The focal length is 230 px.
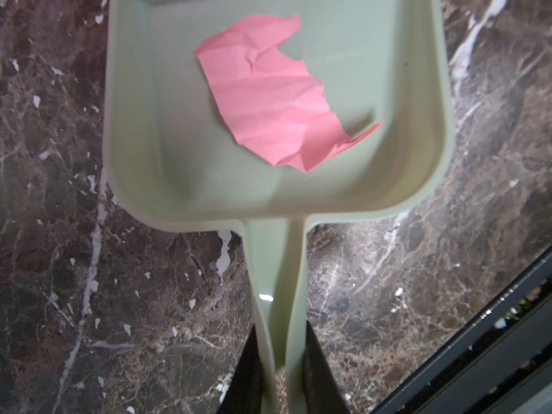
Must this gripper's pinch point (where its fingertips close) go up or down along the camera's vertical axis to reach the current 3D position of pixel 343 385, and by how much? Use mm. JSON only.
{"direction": "down", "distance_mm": 62}

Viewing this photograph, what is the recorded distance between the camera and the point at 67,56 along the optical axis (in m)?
0.129

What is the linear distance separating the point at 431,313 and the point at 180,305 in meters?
0.156

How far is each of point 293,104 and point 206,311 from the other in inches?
5.16

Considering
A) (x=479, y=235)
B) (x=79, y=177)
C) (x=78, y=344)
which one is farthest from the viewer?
(x=78, y=344)

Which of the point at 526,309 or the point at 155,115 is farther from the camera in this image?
the point at 526,309

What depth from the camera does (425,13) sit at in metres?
0.084

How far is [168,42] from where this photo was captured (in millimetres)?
107

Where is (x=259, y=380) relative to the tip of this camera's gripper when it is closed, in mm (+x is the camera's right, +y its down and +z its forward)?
(-6, -3, -29)

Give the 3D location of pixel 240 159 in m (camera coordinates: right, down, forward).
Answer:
(-0.016, -0.020, 0.104)

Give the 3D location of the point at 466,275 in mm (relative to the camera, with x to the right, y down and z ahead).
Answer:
(106, 35, 127)

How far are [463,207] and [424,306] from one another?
58 mm

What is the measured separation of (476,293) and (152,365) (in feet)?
0.708

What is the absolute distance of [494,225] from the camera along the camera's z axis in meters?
0.119

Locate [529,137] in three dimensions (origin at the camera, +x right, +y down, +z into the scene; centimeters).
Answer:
(12.2, -3.1, 10.7)

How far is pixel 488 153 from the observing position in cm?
11.1

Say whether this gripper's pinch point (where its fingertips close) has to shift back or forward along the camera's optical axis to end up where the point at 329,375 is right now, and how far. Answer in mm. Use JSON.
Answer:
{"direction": "back", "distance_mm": 29}

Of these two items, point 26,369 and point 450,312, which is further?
point 26,369

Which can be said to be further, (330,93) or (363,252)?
(363,252)

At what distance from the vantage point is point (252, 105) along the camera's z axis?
0.101 metres

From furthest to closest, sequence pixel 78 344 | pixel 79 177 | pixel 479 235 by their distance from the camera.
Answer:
pixel 78 344 → pixel 79 177 → pixel 479 235

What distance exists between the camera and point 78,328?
0.175m

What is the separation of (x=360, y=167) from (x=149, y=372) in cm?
19.8

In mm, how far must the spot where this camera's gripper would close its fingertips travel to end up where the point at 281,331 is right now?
26

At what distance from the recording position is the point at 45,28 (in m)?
0.127

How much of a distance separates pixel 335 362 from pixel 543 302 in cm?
12.0

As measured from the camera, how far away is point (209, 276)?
14.9cm
